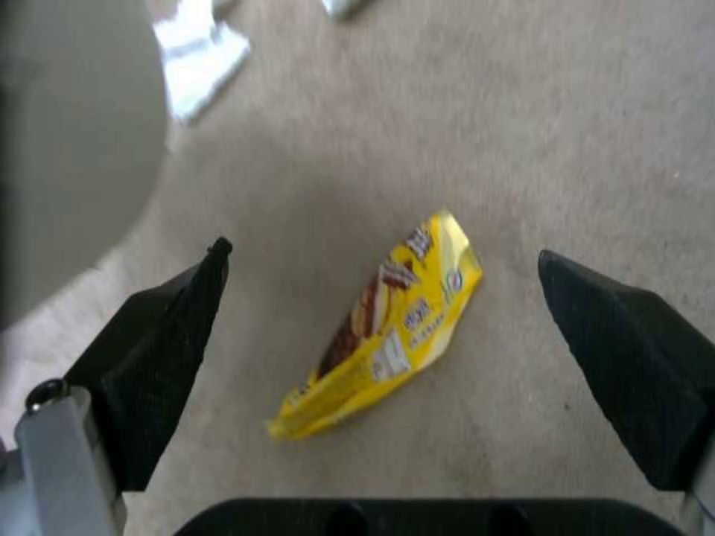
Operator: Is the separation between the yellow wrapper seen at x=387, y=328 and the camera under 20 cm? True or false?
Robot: false
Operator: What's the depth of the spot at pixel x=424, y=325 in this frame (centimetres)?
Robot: around 26.8 cm
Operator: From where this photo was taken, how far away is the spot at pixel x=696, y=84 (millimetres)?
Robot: around 295 mm
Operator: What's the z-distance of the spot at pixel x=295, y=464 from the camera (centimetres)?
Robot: around 27.0 cm
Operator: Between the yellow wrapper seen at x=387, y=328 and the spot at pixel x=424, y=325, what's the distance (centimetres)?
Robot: around 2.8 cm
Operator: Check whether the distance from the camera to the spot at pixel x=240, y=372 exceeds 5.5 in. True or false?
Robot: true
